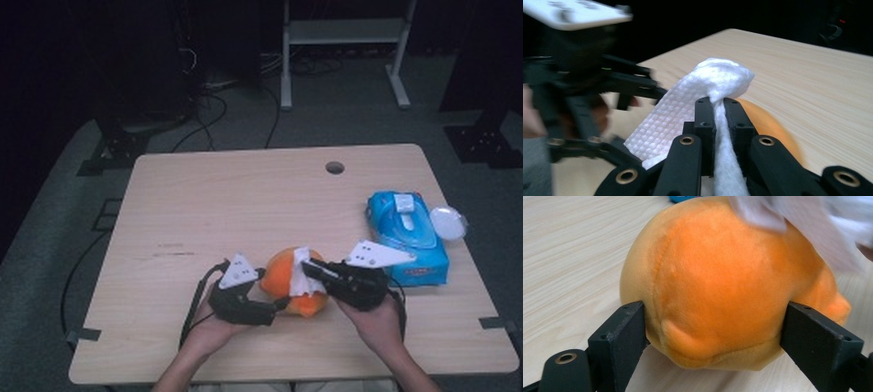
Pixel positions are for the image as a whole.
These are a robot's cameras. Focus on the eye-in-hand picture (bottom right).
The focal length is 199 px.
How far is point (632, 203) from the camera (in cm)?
33.7
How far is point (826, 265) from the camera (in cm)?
9.4
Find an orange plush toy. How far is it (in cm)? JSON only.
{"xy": [722, 282], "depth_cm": 8.0}
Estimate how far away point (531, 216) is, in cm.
28.4
